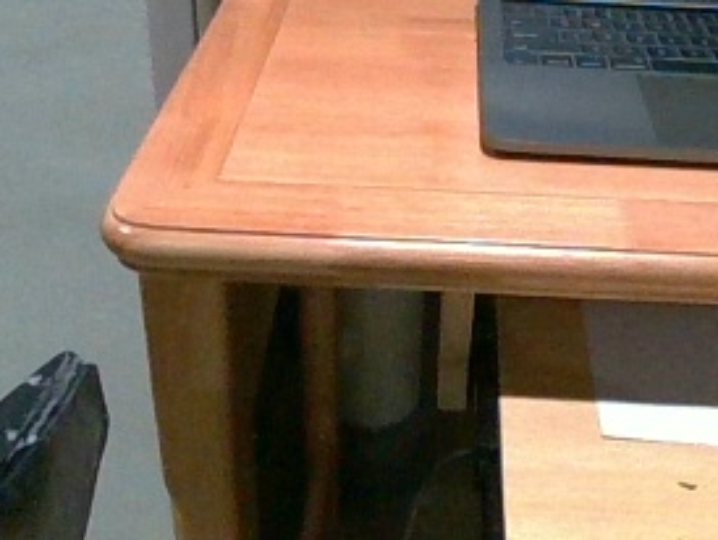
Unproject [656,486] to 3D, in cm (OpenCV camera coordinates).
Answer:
(11.4, 8.2, 39.8)

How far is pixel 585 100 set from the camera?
1.616 feet

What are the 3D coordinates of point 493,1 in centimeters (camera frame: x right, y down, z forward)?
(7.9, -15.8, 60.0)

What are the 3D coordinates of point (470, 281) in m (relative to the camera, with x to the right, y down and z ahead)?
(0.043, 0.004, 0.404)

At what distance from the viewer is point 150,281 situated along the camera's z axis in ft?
1.481

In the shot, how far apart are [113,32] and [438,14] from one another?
0.230 meters

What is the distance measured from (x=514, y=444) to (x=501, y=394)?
3.3 cm

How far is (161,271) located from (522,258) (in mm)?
144

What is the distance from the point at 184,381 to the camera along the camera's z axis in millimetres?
488

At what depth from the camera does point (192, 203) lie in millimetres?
429

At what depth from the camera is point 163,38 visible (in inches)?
28.21

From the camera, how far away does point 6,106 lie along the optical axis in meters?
0.733

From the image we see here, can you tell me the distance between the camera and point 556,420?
428mm

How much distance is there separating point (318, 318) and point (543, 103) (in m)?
0.480

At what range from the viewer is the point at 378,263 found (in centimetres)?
40.4

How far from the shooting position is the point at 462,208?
1.393 ft
